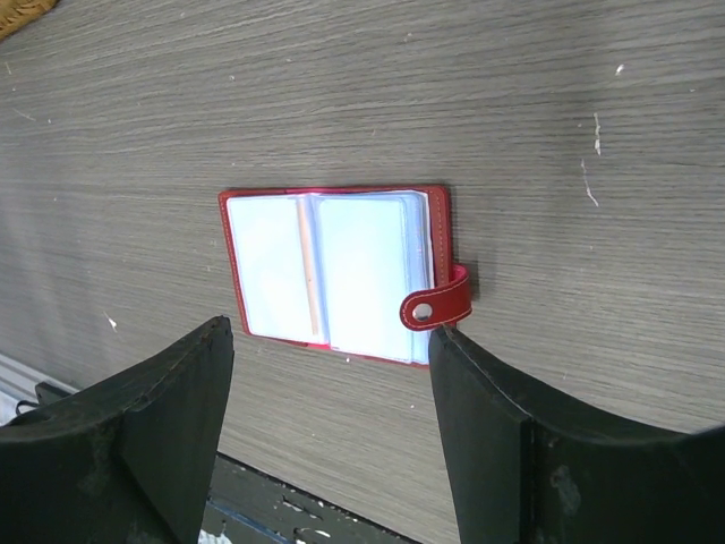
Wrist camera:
(1) I want to know how far the surface at (599, 45) is from the camera. Report lengths in cm.
Solution: I'd say 19.7 centimetres.
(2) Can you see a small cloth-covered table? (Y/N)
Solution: N
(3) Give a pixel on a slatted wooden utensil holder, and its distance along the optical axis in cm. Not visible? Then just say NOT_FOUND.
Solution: NOT_FOUND
(4) How far does the camera sit from the holder located at (333, 272), in cm? Not visible? Then just say NOT_FOUND.
Solution: 28.7 centimetres or so.
